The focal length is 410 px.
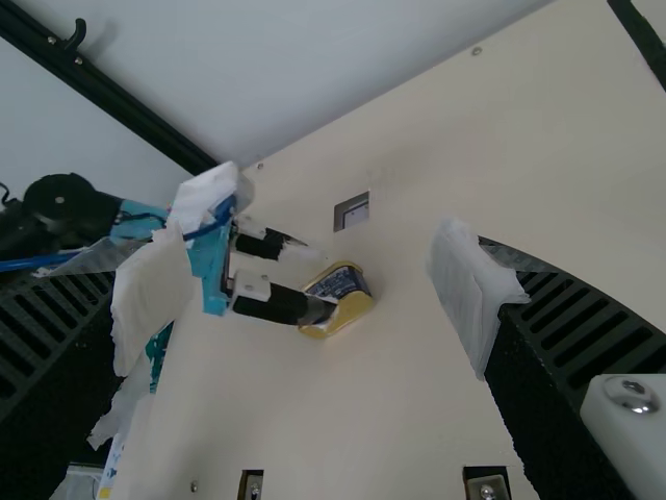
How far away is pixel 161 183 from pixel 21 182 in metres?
0.350

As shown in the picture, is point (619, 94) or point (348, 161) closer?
point (619, 94)

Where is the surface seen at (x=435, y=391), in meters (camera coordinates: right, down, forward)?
(0.104, 0.145, 0.417)

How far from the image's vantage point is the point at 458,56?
62.3 centimetres

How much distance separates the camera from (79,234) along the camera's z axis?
1.210 feet

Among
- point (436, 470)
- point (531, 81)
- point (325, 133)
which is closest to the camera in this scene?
point (436, 470)

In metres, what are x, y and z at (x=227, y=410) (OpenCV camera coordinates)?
(-0.151, 0.229, 0.578)

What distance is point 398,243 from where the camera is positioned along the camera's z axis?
0.532 metres

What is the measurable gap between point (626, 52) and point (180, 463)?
0.780m

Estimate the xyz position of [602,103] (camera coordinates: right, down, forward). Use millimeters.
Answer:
(299, -163, 451)

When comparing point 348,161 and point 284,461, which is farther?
point 348,161

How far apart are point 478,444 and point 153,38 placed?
754 mm

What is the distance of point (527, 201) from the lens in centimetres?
45.2

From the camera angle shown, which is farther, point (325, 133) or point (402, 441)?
point (325, 133)

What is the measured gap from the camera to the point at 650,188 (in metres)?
0.384

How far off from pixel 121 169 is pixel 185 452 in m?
0.648

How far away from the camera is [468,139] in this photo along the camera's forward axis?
53.9cm

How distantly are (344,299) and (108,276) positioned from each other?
0.394 meters

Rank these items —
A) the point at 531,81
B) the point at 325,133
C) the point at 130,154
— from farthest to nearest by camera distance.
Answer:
the point at 130,154, the point at 325,133, the point at 531,81

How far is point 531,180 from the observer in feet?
1.512

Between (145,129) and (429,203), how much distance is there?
0.591 metres

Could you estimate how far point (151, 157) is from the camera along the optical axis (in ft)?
2.953

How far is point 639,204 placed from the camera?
1.259ft
